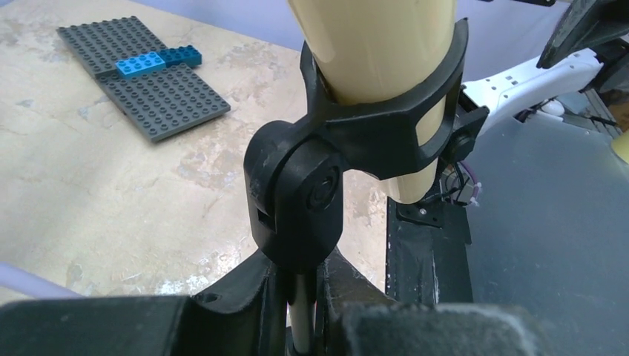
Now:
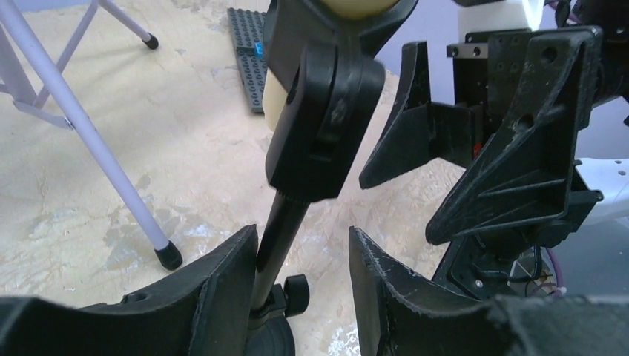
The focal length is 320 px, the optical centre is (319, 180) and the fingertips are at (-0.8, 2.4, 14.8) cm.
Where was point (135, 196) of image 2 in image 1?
[72, 295]
